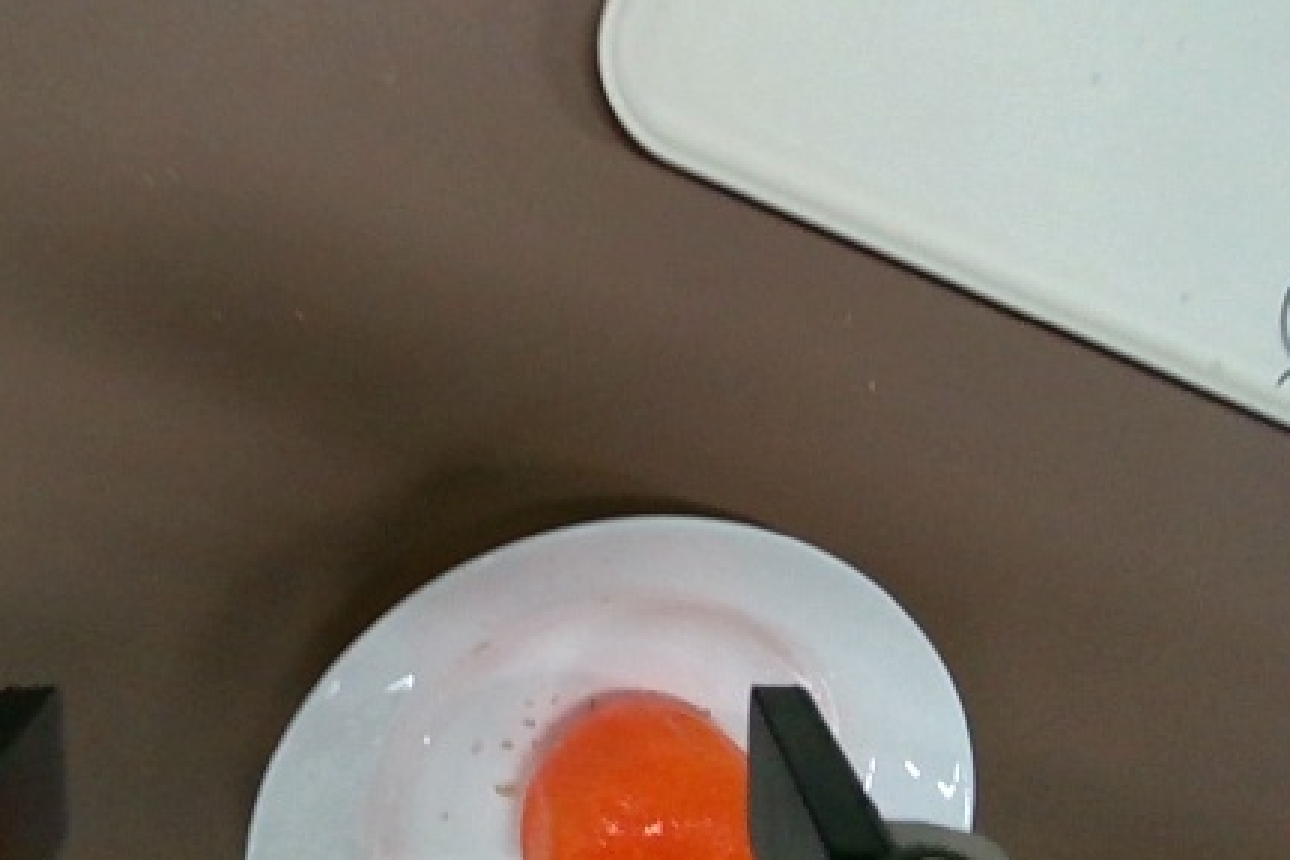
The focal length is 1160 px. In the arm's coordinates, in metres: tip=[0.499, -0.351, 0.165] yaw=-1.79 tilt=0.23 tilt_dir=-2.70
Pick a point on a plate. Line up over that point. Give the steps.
Plate: at (383, 840)
Going straight down, the gripper lands at: (355, 330)
Error right in the image ~ 0.000 m
Error up in the image ~ -0.166 m
Image right, in the arm's axes = (cos(yaw), sin(yaw)) = (cos(-1.79), sin(-1.79)) = (-0.217, -0.976)
Image up, in the arm's axes = (-sin(yaw), cos(yaw)) = (0.976, -0.217)
Move = error right * image right + error up * image up = 0.000 * (-0.217, -0.976) + (-0.166) * (0.976, -0.217) = (-0.162, 0.036) m
Goal = tip + move = (0.499, -0.351) + (-0.162, 0.036) = (0.337, -0.315) m
Length of the move = sqrt((-0.162)**2 + 0.036**2) = 0.166 m
Already lined up (within 0.02 m)? 0.166 >= 0.02, so no
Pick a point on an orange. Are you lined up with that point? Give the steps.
Orange: at (634, 840)
Going straight down, the gripper lands at: (355, 330)
Error right in the image ~ 0.068 m
Error up in the image ~ -0.133 m
Image right, in the arm's axes = (cos(yaw), sin(yaw)) = (cos(-1.79), sin(-1.79)) = (-0.217, -0.976)
Image up, in the arm's axes = (-sin(yaw), cos(yaw)) = (0.976, -0.217)
Move = error right * image right + error up * image up = 0.068 * (-0.217, -0.976) + (-0.133) * (0.976, -0.217) = (-0.145, -0.038) m
Goal = tip + move = (0.499, -0.351) + (-0.145, -0.038) = (0.354, -0.389) m
Length of the move = sqrt((-0.145)**2 + (-0.038)**2) = 0.150 m
Lined up (within 0.02 m)? 0.150 >= 0.02, so no
